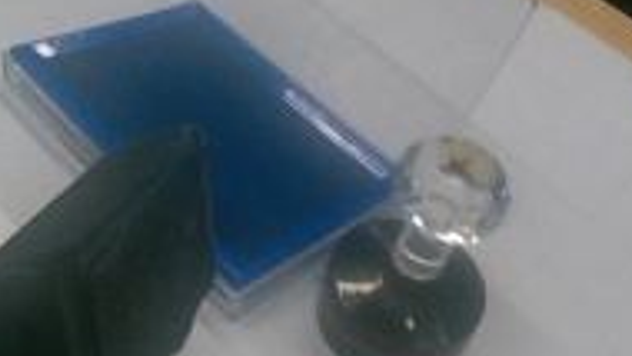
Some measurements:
**Which has more distance from the camera: pixel (497,118) or the round stamp at (414,291)?
(A) the round stamp at (414,291)
(B) pixel (497,118)**
B

**How far is pixel (334,227) from me, looking through this camera?
(A) 76 mm
(B) 251 mm
(C) 138 mm**
B

**What distance separates pixel (507,347) from the camera?
(A) 1628 mm
(B) 248 mm
(C) 464 mm
(D) 869 mm**
B

**Would you say pixel (430,191) is behind pixel (261,267), depth-wise, from the camera's view?
(A) Yes
(B) No**
B

**How much distance separates the camera from pixel (357,18)?
(A) 108 mm
(B) 178 mm
(C) 292 mm**
C

**Can you measure the round stamp at (414,291) to pixel (78,58)?
(A) 157 mm
(B) 71 mm
(C) 106 mm
(D) 234 mm**
A

**Could you estimate how far pixel (78,58) is from the camera?
(A) 288 mm
(B) 518 mm**
A

**Give an estimate of the distance between pixel (430,191) and pixel (357,18).
(A) 57 mm
(B) 28 mm
(C) 116 mm
(D) 14 mm**
C

